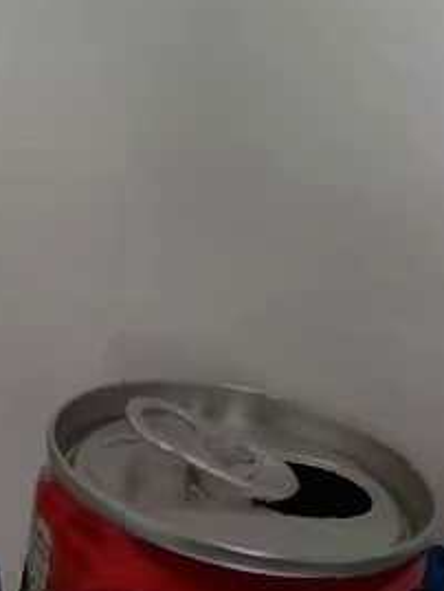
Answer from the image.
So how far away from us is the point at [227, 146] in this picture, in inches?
Maybe 5.3 in.
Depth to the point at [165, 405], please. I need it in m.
About 0.134 m from the camera.
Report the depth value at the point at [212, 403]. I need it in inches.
That's 5.4 in.
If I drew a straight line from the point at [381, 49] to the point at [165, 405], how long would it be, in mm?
Best guess: 62 mm.
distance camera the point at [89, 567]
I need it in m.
About 0.095 m.
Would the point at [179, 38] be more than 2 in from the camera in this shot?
Yes.
